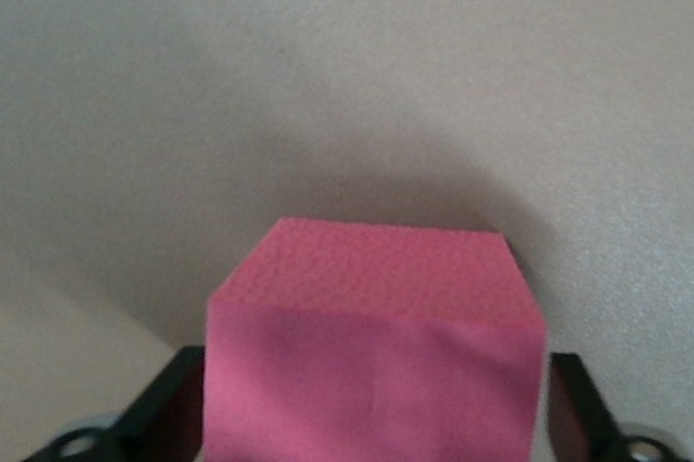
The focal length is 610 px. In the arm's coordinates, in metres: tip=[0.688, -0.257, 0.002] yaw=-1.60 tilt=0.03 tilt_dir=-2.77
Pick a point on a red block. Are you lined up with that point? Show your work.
Red block: pixel (368, 393)
Spot straight below the gripper: (382, 376)
Gap right in the image: about 0.001 m
Gap up in the image: about 0.027 m (measured in the arm's xy plane; from this camera angle, the point appears below the landing spot)
Image right, in the arm's axes = (cos(yaw), sin(yaw)) = (cos(-1.60), sin(-1.60)) = (-0.029, -1.000)
Image up, in the arm's axes = (-sin(yaw), cos(yaw)) = (1.000, -0.029)
Move = gap right * image right + gap up * image up = 0.001 * (-0.029, -1.000) + 0.027 * (1.000, -0.029) = (0.027, -0.002) m
Goal = tip + move = (0.688, -0.257) + (0.027, -0.002) = (0.715, -0.259) m
Distance to move = sqrt(0.027^2 + (-0.002)^2) = 0.027 m
Lined up (within 0.02 m)? 0.027 >= 0.02, so no
